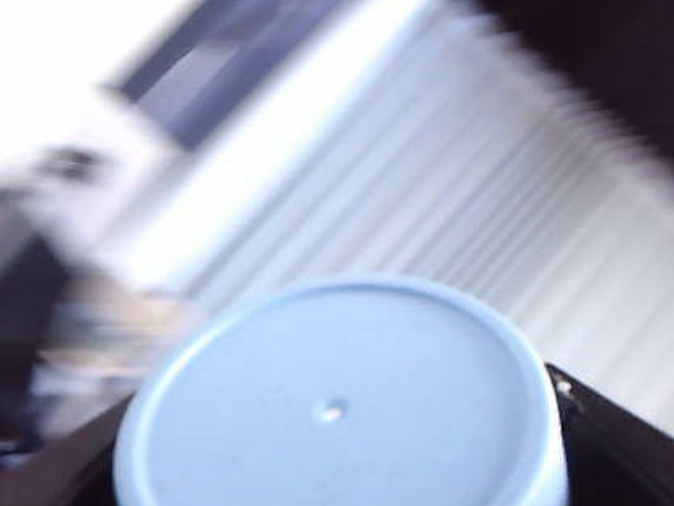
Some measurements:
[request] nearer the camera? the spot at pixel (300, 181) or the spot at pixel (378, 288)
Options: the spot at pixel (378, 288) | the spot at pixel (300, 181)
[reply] the spot at pixel (378, 288)
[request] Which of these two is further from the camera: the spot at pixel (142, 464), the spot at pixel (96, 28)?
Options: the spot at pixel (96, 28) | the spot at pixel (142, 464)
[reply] the spot at pixel (96, 28)
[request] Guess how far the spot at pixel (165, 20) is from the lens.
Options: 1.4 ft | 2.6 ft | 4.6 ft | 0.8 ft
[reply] 4.6 ft
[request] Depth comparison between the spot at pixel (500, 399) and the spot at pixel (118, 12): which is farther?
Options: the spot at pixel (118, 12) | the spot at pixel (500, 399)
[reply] the spot at pixel (118, 12)
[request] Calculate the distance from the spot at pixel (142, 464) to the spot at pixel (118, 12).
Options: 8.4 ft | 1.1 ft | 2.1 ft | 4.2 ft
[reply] 4.2 ft
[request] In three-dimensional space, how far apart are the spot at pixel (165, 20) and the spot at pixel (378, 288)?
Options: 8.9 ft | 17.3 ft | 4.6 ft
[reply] 4.6 ft
